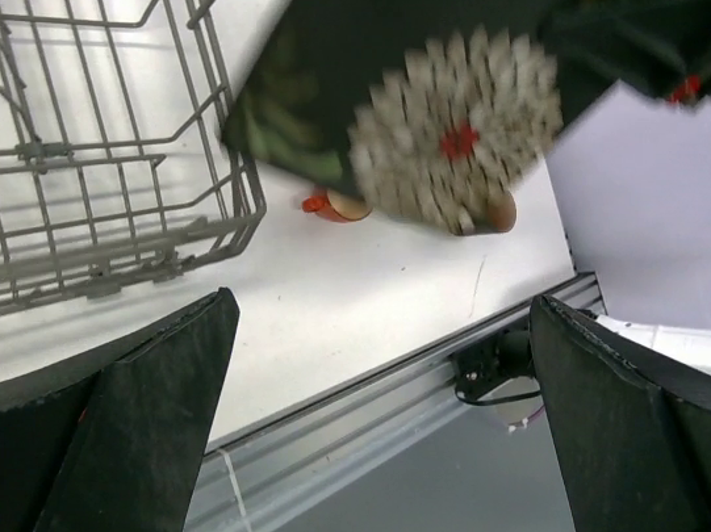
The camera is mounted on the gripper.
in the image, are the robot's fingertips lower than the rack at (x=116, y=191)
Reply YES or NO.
YES
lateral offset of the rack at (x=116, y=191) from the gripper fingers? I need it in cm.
25.3 centimetres to the left
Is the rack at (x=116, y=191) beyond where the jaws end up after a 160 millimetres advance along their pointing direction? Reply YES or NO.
YES
